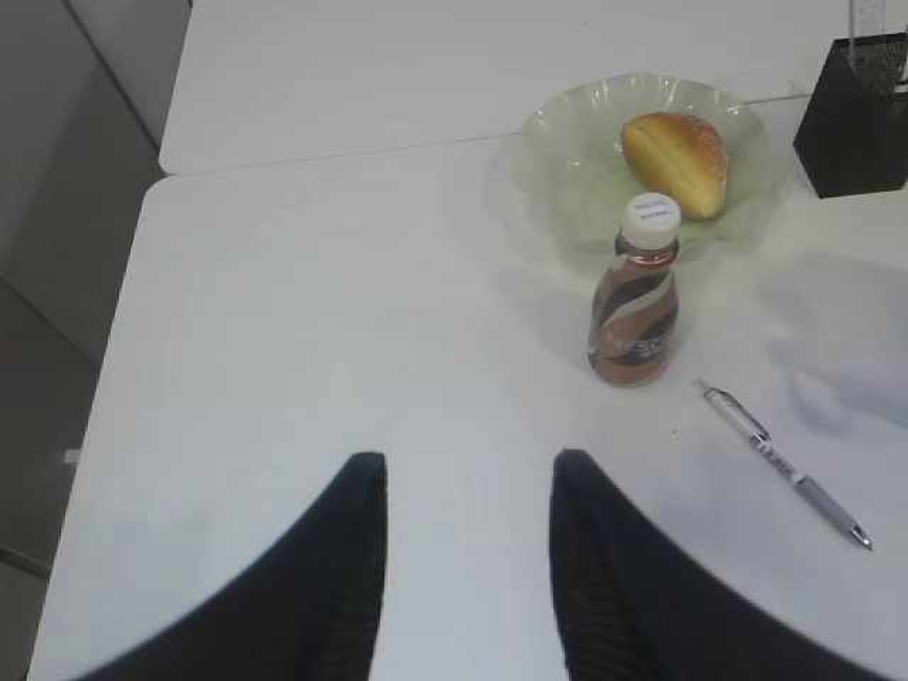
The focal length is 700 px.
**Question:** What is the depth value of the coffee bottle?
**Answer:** 44.1 centimetres

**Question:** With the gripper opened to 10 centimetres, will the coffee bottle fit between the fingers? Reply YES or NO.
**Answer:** YES

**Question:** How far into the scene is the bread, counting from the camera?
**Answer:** 57.5 centimetres

